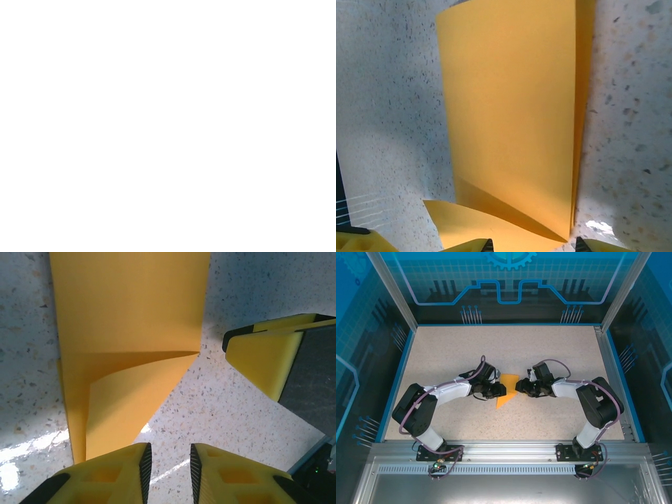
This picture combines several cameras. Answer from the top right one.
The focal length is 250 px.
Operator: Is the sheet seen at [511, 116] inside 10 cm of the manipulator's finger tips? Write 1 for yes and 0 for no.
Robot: 1
